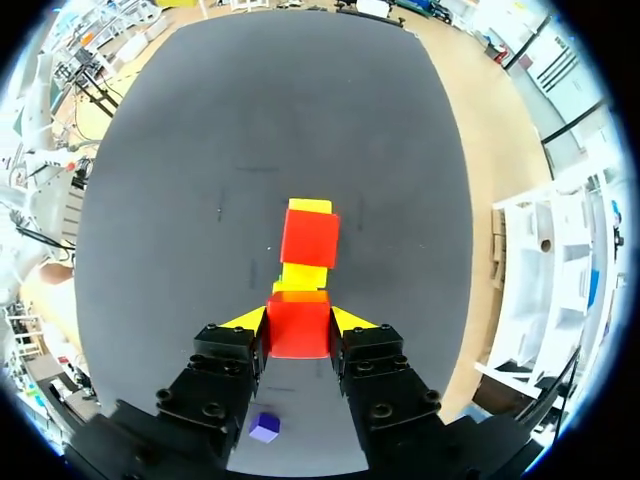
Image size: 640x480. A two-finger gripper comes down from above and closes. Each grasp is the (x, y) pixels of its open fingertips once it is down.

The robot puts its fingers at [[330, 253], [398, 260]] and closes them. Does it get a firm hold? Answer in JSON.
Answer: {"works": false, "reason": "finger_hits_object"}

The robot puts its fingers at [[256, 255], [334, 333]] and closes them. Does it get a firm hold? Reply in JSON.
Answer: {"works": false, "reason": "slips"}

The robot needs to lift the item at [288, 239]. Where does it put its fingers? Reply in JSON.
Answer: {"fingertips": [[270, 238], [345, 246]]}

